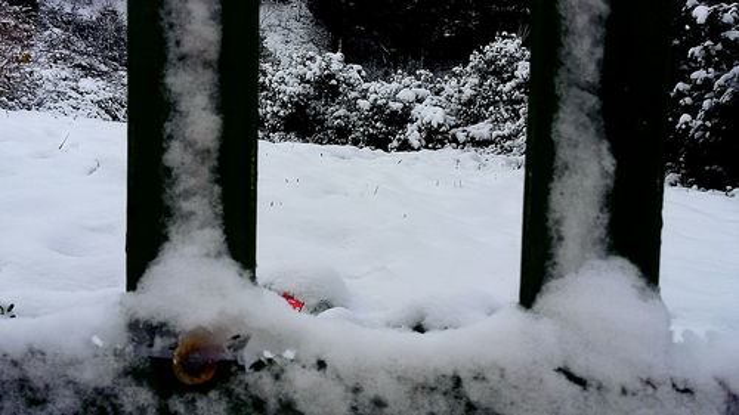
**From where this photo was taken, how far away is the amber round object located at x=197, y=358? Reply in plain English.**
Estimated at 42.5 cm.

**How wide must the gripper open to fit around the amber round object located at x=197, y=358? Reply in plain English.**
2.0 cm, roughly.

